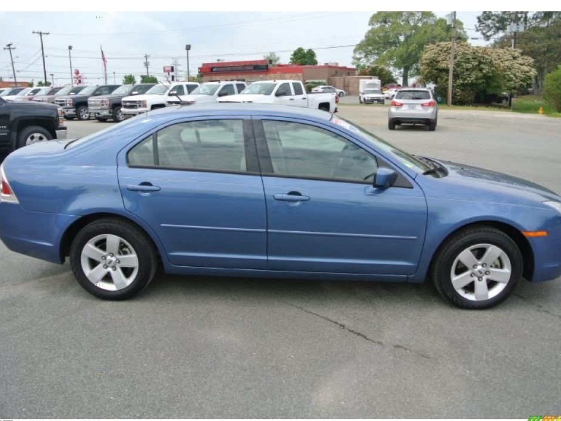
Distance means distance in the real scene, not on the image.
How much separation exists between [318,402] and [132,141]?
2.54 meters

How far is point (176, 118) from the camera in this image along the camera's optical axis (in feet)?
13.9

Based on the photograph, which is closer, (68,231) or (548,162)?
(68,231)

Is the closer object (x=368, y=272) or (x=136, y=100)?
(x=368, y=272)

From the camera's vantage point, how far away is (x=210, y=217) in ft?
13.0

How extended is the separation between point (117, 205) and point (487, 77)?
42.6 meters

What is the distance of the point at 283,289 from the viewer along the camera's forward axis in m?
4.45

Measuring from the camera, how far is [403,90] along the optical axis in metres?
20.2

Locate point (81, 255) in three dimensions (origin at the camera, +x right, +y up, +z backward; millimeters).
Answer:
(-1625, -372, -4122)

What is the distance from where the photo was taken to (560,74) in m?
29.5

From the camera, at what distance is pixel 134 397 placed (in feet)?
9.62

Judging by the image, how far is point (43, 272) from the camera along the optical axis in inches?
190

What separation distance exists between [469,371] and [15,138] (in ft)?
34.9

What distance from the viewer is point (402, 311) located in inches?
159

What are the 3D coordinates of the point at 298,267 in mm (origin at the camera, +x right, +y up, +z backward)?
(141, -455, -4039)

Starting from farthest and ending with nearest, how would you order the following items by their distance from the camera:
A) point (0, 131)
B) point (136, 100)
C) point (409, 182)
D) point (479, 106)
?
point (479, 106) > point (136, 100) > point (0, 131) > point (409, 182)

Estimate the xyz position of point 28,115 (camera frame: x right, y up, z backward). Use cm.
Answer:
(-551, 209, -1108)

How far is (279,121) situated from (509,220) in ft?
6.44

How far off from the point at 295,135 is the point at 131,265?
171cm

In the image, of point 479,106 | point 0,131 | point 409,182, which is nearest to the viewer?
point 409,182

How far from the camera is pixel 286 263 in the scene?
13.2 ft

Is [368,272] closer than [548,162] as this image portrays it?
Yes

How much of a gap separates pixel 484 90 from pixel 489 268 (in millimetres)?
41970
